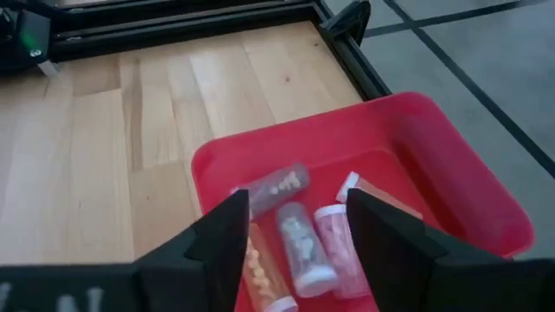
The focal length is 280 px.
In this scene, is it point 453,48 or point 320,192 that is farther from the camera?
point 453,48

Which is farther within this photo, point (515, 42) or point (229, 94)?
point (515, 42)

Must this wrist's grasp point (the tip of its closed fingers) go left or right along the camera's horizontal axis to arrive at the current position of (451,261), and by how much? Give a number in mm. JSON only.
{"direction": "right", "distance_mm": 25}

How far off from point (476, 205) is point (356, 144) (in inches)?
3.99

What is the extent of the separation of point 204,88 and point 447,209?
0.25 meters

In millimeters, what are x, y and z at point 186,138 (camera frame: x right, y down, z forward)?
(-86, -17, 266)

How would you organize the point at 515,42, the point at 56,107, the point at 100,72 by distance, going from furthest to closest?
the point at 515,42, the point at 100,72, the point at 56,107

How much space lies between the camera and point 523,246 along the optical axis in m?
0.16

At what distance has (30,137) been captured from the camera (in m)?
0.26

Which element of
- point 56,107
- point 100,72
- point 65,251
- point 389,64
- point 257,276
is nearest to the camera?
point 257,276

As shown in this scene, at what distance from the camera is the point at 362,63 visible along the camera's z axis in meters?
0.31

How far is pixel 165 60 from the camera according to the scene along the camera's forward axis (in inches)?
12.59

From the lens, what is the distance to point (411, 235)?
0.07 metres

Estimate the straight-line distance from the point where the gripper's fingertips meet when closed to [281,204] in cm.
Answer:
12.4

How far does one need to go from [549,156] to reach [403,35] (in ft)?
3.29

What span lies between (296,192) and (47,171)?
0.22 metres

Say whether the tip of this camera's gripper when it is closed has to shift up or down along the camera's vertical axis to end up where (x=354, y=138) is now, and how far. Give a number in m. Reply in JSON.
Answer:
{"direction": "up", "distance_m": 0.035}

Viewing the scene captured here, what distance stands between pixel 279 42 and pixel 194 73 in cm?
11.1

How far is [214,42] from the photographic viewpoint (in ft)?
1.12

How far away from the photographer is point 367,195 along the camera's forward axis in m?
0.10

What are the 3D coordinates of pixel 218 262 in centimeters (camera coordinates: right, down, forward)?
(-1.3, 2.4, 6.3)

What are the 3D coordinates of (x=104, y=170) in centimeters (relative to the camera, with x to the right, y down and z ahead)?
(-15.1, 1.2, 24.4)

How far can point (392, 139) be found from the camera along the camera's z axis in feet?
0.85

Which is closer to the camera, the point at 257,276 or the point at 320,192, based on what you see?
the point at 257,276

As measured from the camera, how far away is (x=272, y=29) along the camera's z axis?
359 mm

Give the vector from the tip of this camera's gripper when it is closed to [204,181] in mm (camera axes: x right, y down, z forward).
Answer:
(-59, -2, 76)

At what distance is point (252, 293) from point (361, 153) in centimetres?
15.3
